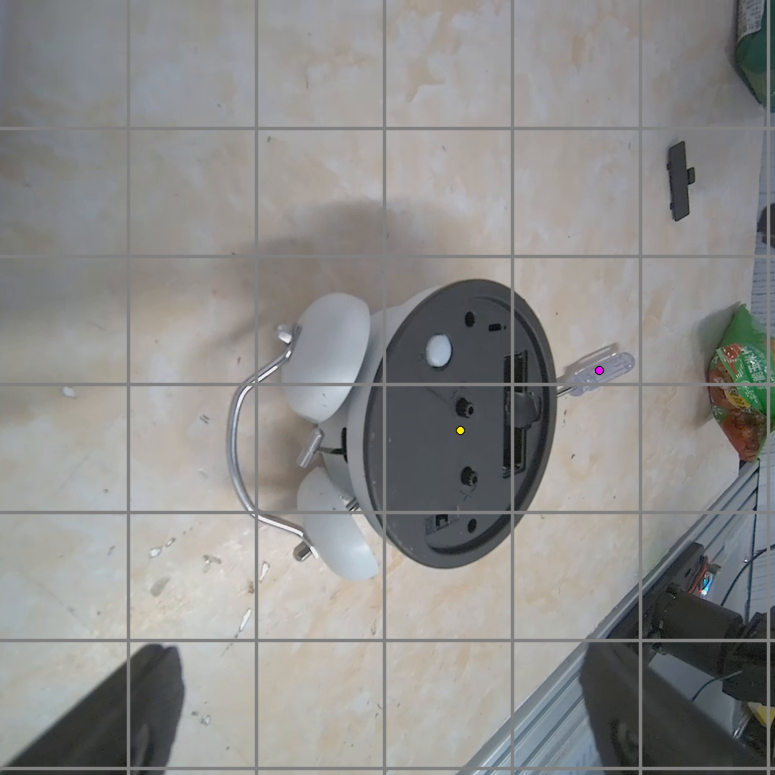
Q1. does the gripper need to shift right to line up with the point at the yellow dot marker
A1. Yes.

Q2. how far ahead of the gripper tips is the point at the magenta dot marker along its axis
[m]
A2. 0.232 metres.

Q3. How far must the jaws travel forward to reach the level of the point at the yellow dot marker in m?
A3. 0.095 metres.

